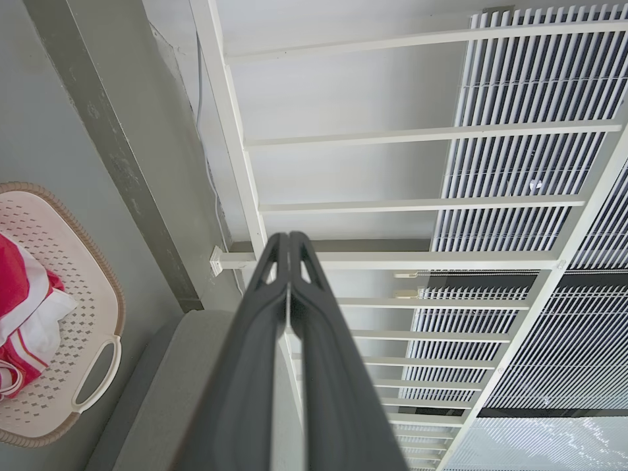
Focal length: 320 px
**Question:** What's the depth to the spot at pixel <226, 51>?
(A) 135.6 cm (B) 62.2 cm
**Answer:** B

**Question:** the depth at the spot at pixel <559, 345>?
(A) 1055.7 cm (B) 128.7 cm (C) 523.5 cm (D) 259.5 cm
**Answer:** B

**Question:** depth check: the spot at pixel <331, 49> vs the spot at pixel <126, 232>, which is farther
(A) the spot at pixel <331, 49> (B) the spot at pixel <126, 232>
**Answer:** B

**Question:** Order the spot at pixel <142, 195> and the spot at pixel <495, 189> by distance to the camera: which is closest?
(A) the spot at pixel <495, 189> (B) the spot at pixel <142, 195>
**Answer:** B

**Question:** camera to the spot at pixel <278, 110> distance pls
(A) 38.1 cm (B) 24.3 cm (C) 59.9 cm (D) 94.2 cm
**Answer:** D

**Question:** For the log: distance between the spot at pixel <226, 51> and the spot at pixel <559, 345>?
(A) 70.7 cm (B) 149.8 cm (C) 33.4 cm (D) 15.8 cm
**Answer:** B

